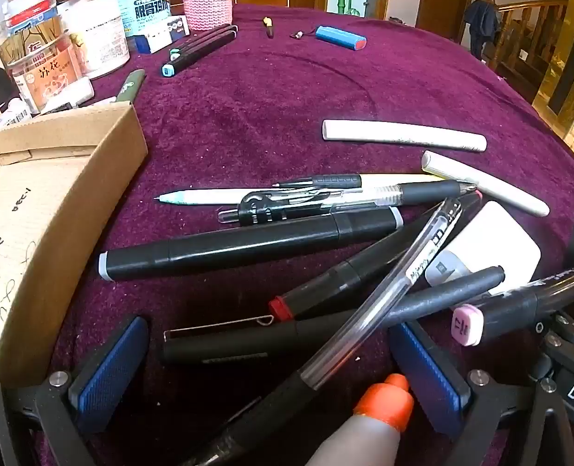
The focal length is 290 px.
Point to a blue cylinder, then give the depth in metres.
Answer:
(341, 37), 0.319 metres

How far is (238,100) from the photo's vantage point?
0.21m

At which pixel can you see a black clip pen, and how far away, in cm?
(225,342), 9.4 cm

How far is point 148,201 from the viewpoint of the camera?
0.485 feet

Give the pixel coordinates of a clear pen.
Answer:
[369, 324]

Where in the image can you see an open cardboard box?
[39, 208]

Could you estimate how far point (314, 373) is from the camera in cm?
7.8

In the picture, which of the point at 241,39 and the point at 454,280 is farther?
the point at 241,39

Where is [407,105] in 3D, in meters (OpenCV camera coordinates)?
(0.116, -0.120, 0.234)

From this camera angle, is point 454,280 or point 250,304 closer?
point 454,280

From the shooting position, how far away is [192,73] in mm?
252

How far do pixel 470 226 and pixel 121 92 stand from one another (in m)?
0.29

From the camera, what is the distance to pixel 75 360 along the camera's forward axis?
9.2cm

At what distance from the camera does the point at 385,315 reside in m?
0.09

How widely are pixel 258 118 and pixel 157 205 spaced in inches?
4.01

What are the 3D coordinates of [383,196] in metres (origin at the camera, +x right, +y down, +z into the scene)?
(0.049, -0.019, 0.139)

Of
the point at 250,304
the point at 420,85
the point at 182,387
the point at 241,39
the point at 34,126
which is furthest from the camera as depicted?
the point at 241,39

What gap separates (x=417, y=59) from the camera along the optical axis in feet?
1.10

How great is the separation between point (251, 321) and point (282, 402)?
38 millimetres

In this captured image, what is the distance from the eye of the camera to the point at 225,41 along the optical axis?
12.23 inches

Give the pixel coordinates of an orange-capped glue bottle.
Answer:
(345,454)

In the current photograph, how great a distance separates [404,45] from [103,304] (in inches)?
20.49
